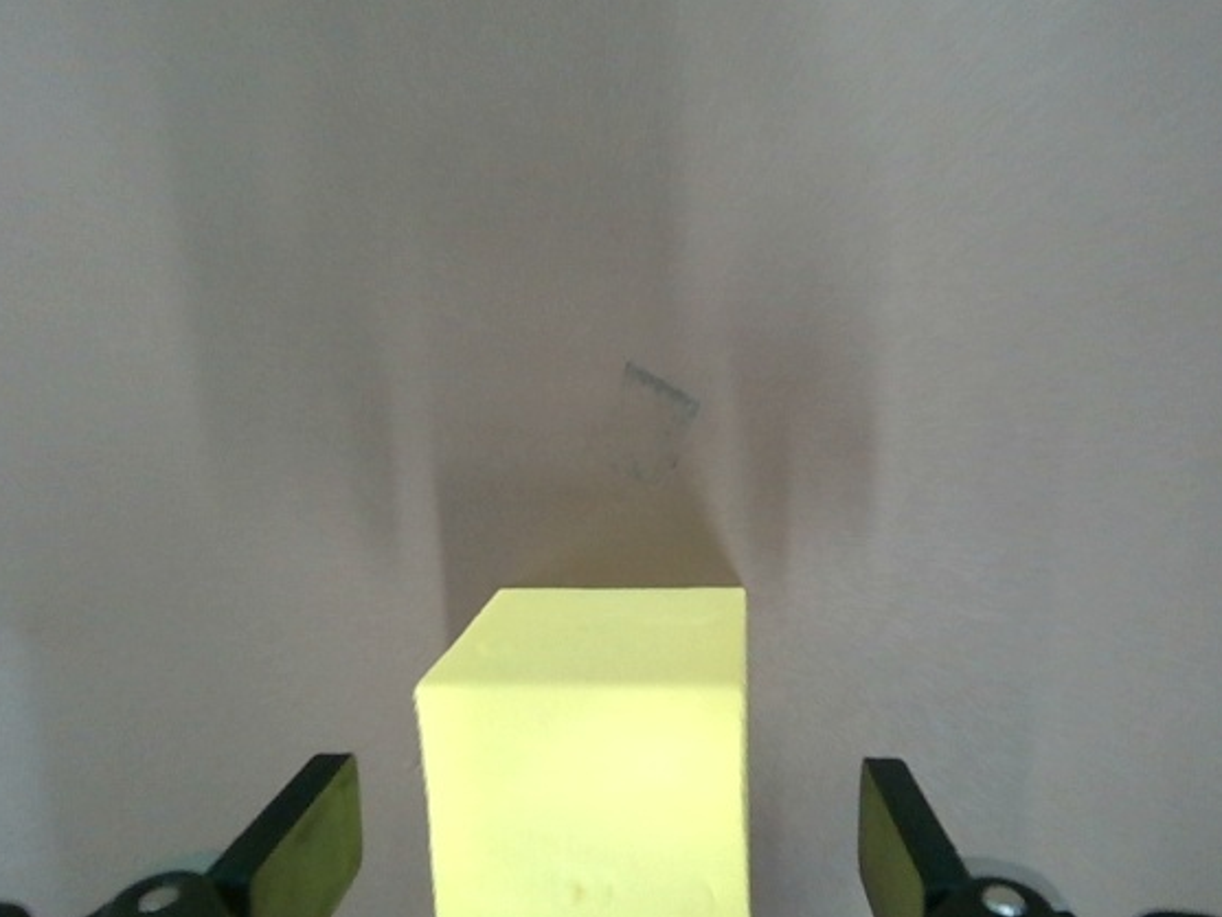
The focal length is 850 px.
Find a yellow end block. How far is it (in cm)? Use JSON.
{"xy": [586, 782], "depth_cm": 15.0}
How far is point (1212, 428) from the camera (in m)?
0.190
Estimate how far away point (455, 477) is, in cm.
20.9
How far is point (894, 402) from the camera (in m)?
0.196
